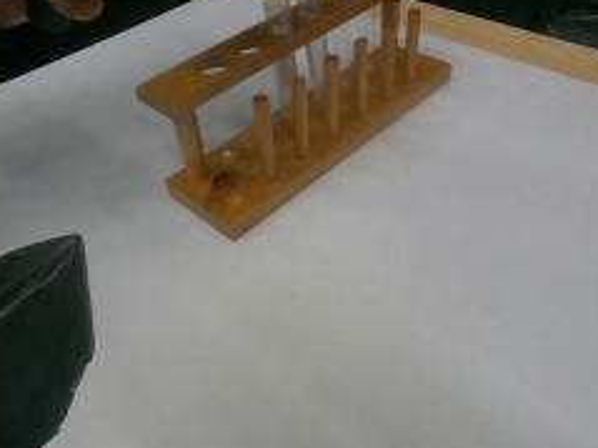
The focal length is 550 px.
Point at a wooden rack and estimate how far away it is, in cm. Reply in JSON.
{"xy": [238, 181], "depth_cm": 35.0}
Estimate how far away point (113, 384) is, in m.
0.27
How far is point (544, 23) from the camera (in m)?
1.64
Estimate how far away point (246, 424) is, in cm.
24.9
